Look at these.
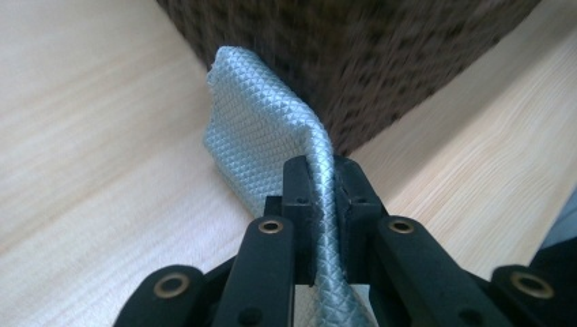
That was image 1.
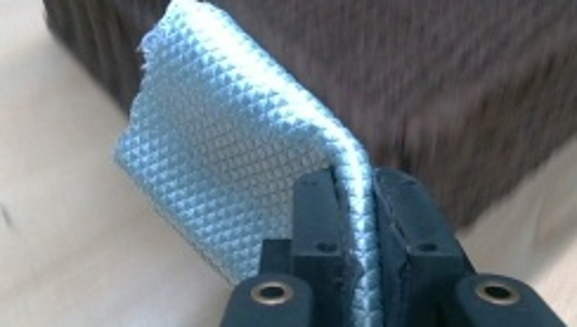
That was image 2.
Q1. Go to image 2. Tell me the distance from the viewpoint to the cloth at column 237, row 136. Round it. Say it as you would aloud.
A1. thirteen centimetres

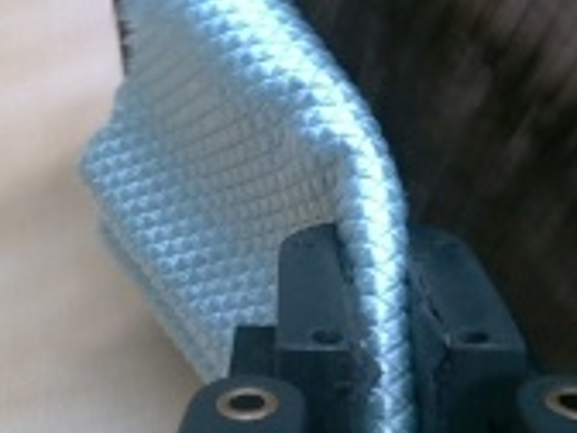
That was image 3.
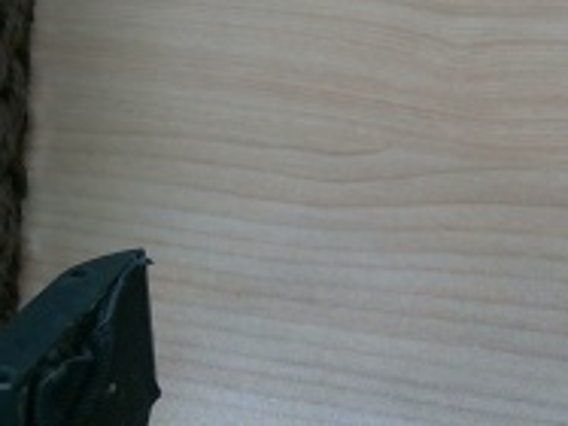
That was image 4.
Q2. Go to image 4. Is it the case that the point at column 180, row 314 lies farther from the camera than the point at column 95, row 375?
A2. yep

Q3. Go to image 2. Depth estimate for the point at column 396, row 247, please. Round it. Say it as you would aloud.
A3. eight centimetres

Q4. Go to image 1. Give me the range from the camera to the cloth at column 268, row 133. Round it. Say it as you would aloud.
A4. twelve centimetres

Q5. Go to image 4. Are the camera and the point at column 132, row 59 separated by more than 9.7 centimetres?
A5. yep

